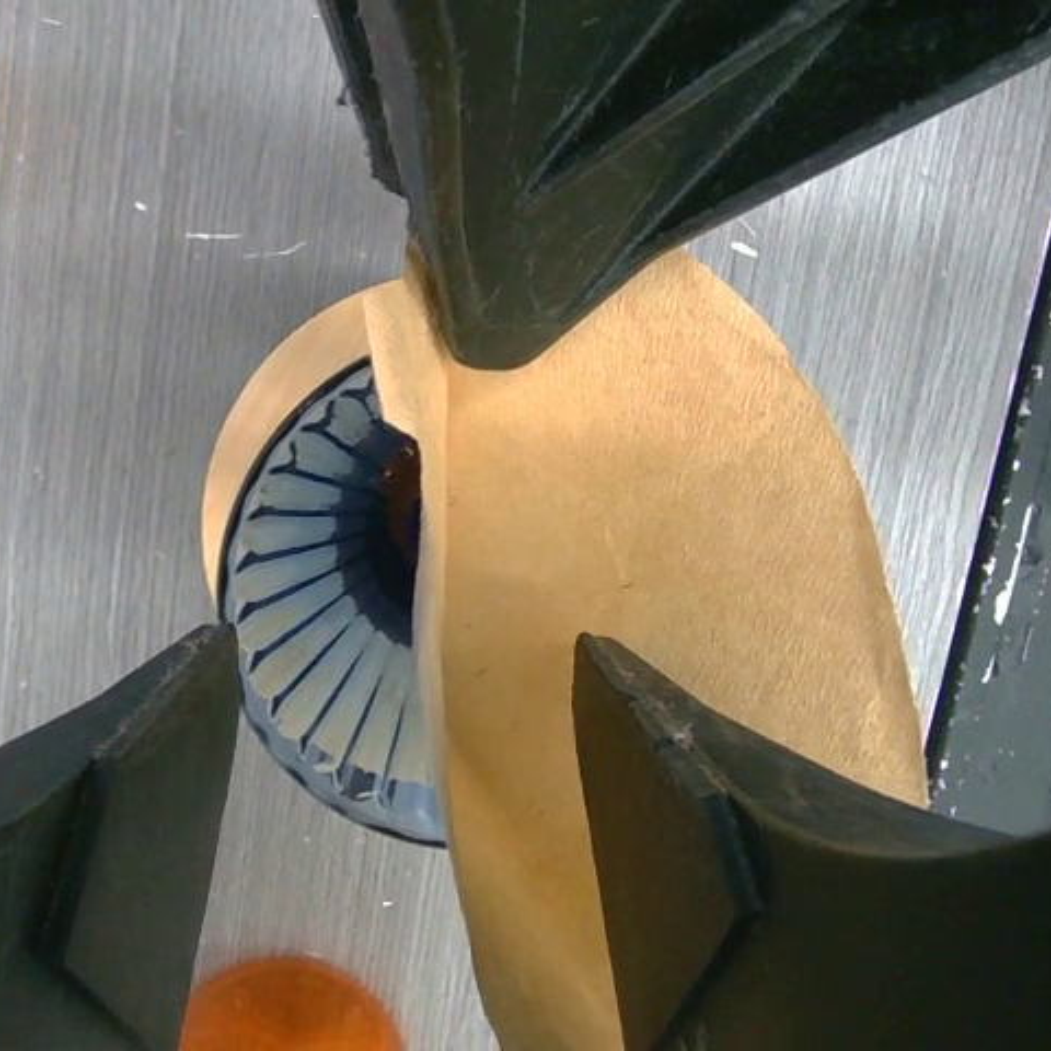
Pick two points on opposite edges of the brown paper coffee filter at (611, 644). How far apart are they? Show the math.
True span ≈ 7.2 cm
Edge pixels: (420, 679), (888, 595)
Span in pixels = sqrt((888 - 420)^2 + (679 - 595)^2) = 475 px
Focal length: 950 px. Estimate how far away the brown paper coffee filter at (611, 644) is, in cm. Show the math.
Distance = focal length * true span / span in pixels = 950 * 7.2 / 475 = 14.4 cm
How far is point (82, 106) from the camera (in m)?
0.301
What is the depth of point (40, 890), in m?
0.071
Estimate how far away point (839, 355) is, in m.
0.307
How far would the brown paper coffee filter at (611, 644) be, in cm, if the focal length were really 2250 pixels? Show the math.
Distance = focal length * true span / span in pixels = 2250 * 7.2 / 475 = 34.1 cm
